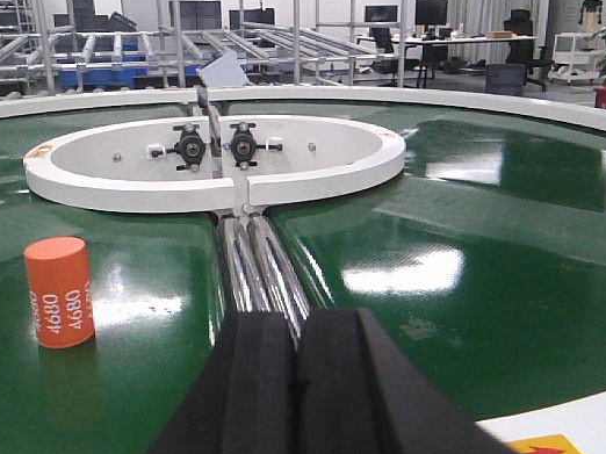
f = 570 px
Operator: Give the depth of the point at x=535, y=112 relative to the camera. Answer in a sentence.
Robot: In camera coordinates, the point at x=535, y=112 has a depth of 135.3 cm.
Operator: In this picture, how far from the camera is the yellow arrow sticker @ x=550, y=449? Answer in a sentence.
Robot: The estimated depth of the yellow arrow sticker @ x=550, y=449 from the camera is 29.3 cm.
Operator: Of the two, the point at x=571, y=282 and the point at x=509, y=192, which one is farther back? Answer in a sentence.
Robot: Comparing the point at x=509, y=192 and the point at x=571, y=282, the more distant object is the point at x=509, y=192.
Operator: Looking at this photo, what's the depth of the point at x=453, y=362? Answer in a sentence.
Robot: The distance from the camera to the point at x=453, y=362 is 43.8 cm.
